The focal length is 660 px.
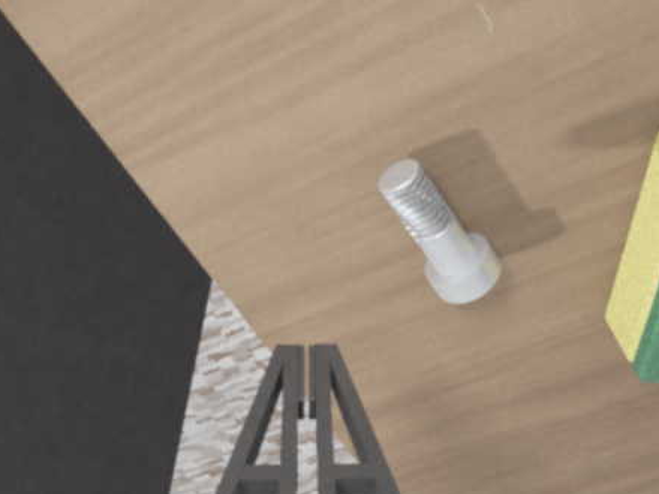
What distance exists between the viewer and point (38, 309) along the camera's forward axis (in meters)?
0.642

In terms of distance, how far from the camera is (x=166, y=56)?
0.499 ft

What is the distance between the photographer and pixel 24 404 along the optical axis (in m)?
0.585

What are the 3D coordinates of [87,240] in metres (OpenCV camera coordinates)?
(-0.277, -0.009, 0.756)

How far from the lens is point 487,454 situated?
242 millimetres

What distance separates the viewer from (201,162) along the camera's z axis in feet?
0.555

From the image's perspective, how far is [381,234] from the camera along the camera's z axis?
18.4 centimetres

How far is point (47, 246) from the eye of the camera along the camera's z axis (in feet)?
2.254

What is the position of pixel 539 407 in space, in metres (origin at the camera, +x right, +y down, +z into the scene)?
(0.070, 0.053, 0.228)

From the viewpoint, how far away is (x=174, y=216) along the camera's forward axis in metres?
0.179

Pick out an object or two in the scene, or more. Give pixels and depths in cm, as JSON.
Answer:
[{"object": "bolt", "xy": [441, 235], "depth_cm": 16.6}]
